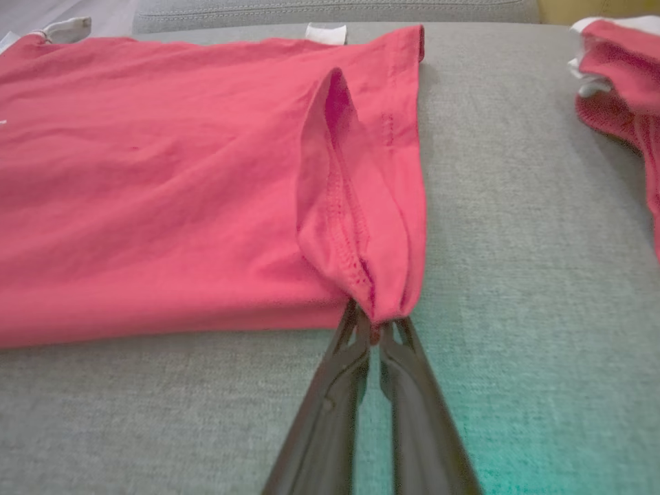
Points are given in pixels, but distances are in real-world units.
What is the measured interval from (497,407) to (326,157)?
110mm

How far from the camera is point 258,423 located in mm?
100

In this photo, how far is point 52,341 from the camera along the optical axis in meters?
0.123

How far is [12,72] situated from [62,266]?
0.172 m

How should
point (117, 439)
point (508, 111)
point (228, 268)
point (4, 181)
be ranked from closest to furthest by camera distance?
1. point (117, 439)
2. point (228, 268)
3. point (4, 181)
4. point (508, 111)

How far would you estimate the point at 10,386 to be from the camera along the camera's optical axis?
0.116 metres

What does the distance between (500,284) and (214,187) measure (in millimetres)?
121

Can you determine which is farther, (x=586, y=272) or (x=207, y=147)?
(x=207, y=147)

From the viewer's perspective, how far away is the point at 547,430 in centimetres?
8.9

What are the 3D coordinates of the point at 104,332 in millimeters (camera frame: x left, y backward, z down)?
(77, -122, 29)

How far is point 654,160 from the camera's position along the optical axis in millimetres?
119

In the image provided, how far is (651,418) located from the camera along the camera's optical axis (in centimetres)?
8.6

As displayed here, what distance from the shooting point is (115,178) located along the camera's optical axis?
0.161 meters

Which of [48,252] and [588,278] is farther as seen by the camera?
[48,252]

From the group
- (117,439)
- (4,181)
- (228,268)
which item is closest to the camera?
(117,439)

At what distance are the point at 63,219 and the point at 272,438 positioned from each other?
12.7 cm

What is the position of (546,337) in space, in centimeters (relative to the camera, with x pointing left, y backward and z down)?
(-7.3, -10.4, 3.0)

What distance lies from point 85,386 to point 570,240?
0.181 meters

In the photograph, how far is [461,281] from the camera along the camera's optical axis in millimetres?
120

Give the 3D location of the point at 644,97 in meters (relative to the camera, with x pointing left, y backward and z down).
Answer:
(-0.118, -0.115, -0.057)

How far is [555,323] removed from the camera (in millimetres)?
107

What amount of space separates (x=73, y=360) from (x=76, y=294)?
2.4 cm
